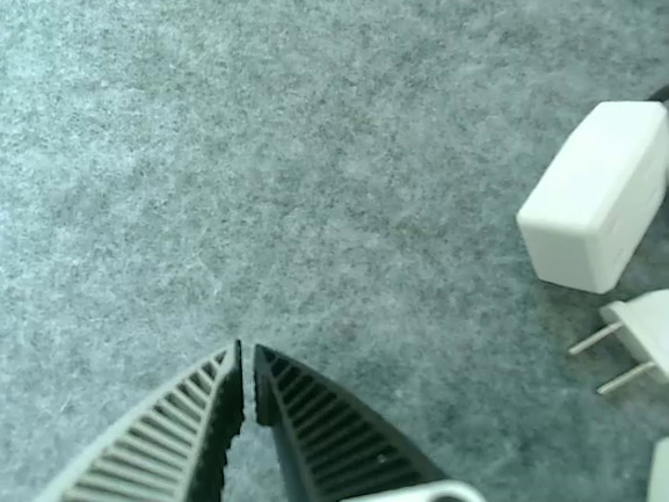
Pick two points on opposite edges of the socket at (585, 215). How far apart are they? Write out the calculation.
True size ~ 5.6 cm
Endpoints: (548, 281), (649, 102)
Apparent size = sqrt((649 - 548)**2 + (281 - 102)**2) = 206 px
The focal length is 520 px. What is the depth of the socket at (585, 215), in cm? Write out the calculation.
Depth = focal length * true size / apparent size = 520 * 5.6 / 206 = 14.1 cm
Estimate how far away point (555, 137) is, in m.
0.174
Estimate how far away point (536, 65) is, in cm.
18.2
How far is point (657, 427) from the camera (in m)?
0.148
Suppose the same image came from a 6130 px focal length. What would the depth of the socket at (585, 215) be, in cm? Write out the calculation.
Depth = focal length * true size / apparent size = 6130 * 5.6 / 206 = 166.6 cm
